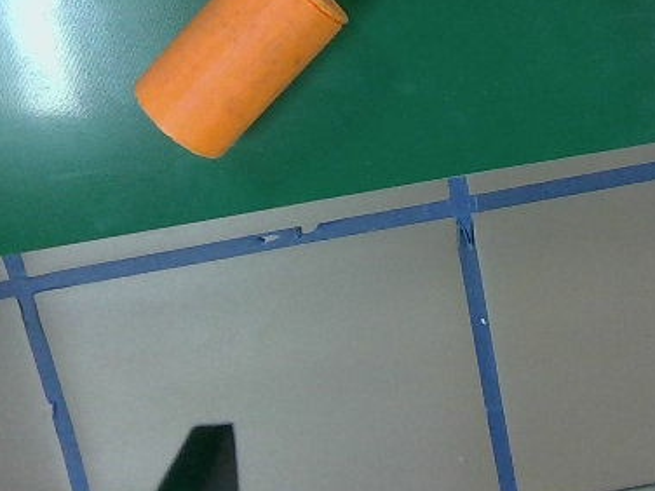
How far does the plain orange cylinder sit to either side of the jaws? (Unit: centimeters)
7.6 cm left.
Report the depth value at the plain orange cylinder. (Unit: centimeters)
32.2 cm.
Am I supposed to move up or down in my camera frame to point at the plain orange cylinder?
Up.
